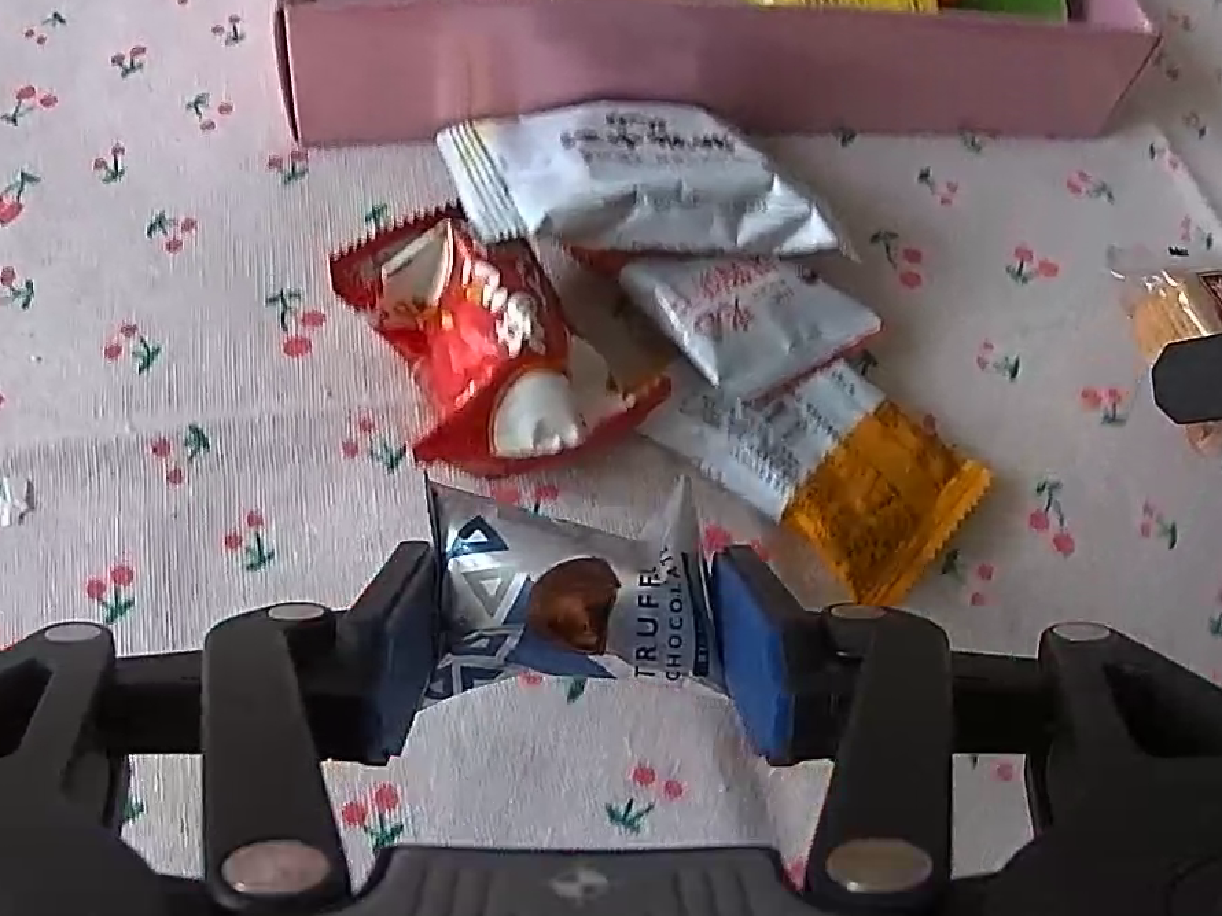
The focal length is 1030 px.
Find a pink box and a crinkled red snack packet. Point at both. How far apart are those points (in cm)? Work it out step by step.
Pink box: at (374, 63), depth ≈ 22.9 cm
Crinkled red snack packet: at (518, 392), depth ≈ 18.5 cm
Difference across the image ≈ 8.2 cm
Depth difference = 22.9 - 18.5 = 4.4 cm
Total distance = √(difference across the image² + depth difference²) = √(8.2² + 4.4²) = 9.3 cm
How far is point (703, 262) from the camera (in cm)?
22.1
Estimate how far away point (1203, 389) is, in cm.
17.1
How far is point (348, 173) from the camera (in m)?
0.245
